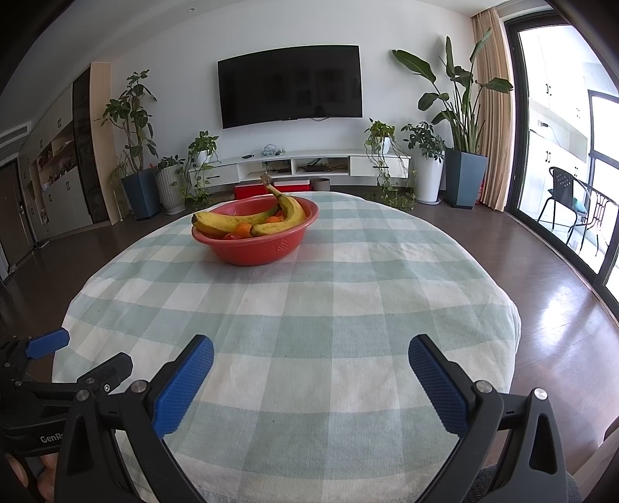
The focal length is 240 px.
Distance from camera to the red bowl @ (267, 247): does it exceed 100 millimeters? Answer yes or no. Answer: Yes
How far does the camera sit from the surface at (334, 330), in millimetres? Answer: 218 millimeters.
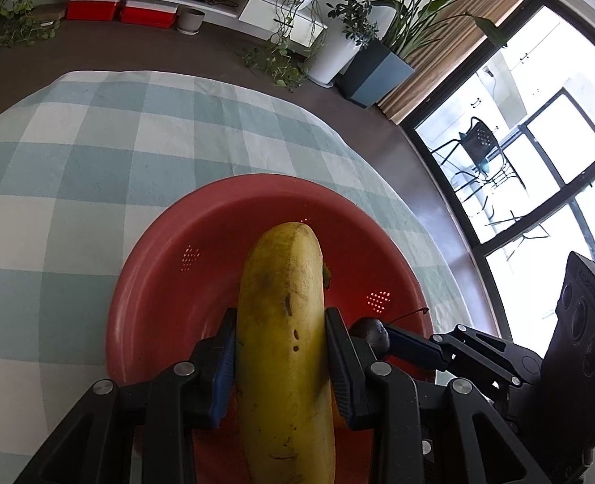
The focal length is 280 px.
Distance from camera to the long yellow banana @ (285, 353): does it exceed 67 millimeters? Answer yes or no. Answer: Yes
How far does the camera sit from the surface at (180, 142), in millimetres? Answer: 214 millimeters.
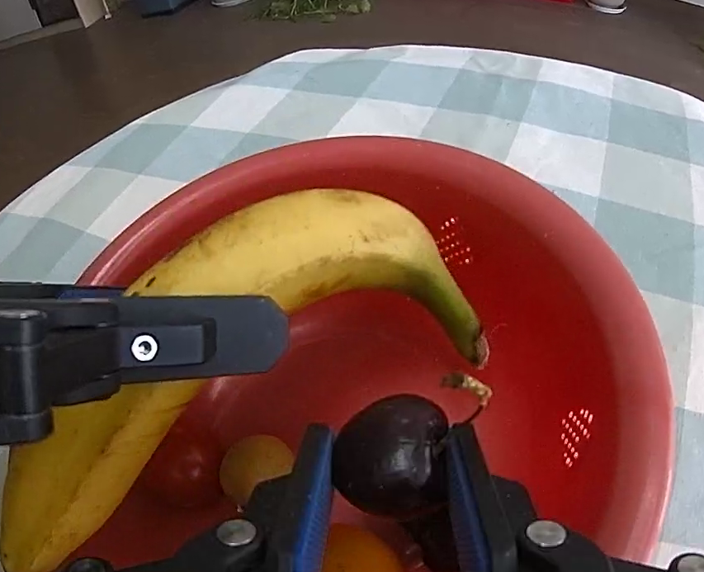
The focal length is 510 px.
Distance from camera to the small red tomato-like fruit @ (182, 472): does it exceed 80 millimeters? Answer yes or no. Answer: Yes
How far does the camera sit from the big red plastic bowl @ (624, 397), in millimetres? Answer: 111 millimeters.
